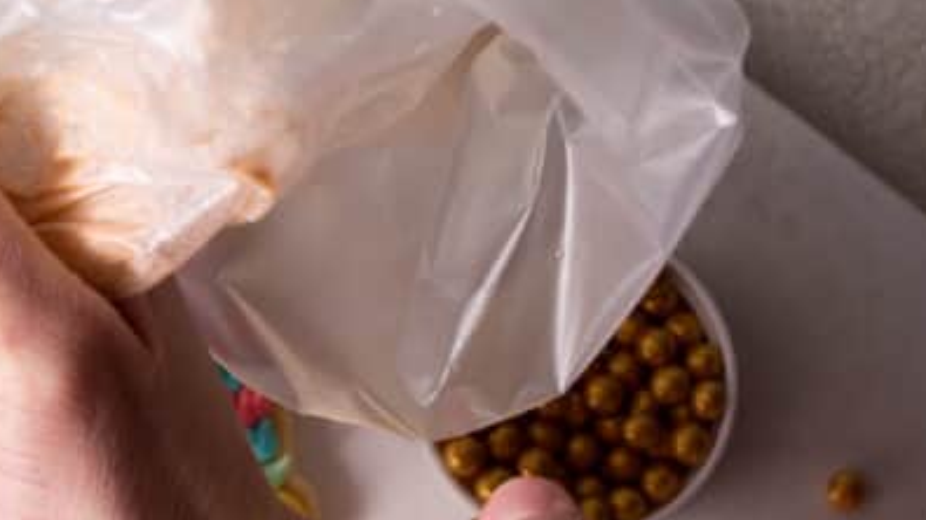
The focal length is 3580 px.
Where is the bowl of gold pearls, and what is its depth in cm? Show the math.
Pixel: (622, 415)
Endpoints: (472, 509), (730, 345)
Size in the image = sqrt((730 - 472)^2 + (509 - 345)^2) = 306 px
Real size: about 5.0 cm
Distance = focal length * real size / size in the image = 3580 * 5.0 / 306 = 58.5 cm
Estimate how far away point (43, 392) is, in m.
0.479
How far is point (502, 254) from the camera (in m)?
0.534
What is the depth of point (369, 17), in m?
0.503
